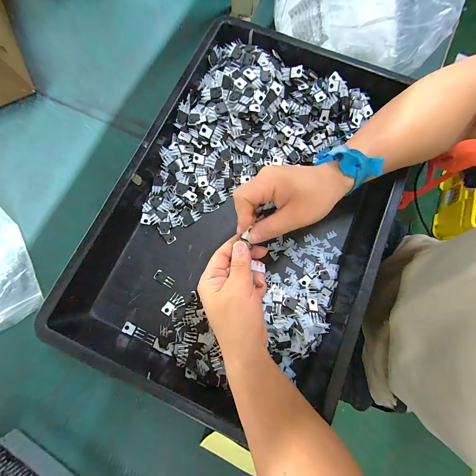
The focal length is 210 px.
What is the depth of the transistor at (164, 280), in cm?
33.4
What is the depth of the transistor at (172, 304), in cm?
32.5
